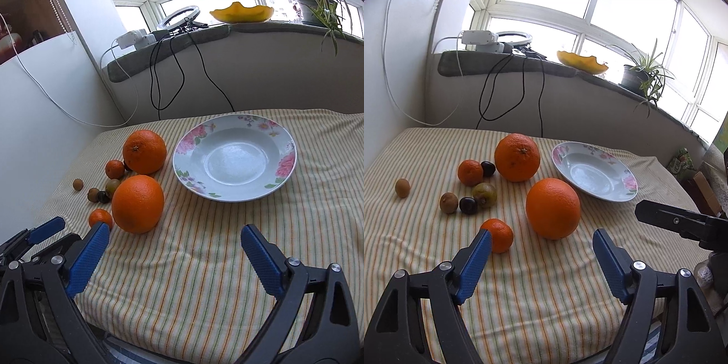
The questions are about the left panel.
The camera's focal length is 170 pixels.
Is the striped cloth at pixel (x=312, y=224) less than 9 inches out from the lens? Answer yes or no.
yes
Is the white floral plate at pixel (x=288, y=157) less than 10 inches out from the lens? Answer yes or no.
yes
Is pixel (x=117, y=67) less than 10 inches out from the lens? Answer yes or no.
no
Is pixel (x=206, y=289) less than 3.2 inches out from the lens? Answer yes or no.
no
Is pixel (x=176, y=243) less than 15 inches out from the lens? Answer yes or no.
yes
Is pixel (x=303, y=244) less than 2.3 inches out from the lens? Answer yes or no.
no
